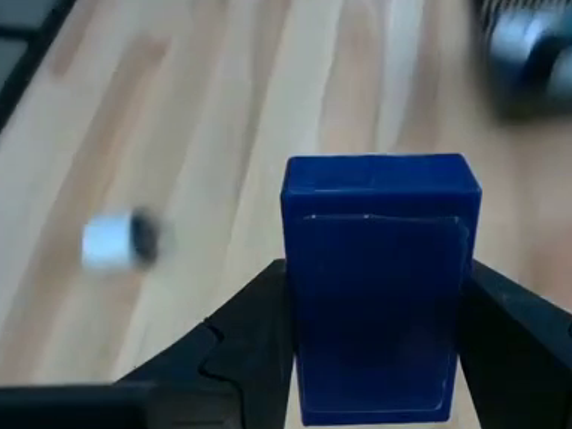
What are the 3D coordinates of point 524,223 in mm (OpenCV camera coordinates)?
(155, 6, 301)

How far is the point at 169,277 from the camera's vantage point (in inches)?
12.16

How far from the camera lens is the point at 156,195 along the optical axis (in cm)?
33.9

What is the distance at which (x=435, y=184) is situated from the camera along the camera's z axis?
0.280 feet

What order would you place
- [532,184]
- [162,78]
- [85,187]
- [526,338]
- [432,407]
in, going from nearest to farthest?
[526,338] < [432,407] < [532,184] < [85,187] < [162,78]

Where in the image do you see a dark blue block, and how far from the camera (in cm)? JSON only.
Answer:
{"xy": [381, 281], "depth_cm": 9.4}

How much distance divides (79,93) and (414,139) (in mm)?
258

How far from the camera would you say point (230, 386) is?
0.194 ft

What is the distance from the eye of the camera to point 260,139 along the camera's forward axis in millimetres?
352

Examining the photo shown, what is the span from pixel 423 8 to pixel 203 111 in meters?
0.209

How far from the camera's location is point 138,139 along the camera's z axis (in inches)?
14.28

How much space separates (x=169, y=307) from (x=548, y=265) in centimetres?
23.3

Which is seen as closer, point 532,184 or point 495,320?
point 495,320

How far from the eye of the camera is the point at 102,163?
355 millimetres

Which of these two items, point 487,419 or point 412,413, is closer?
point 487,419

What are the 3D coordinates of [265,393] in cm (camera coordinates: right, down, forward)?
(-0.3, 2.7, 7.4)

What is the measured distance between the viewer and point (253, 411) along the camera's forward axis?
0.068m

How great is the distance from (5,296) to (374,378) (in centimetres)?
28.1
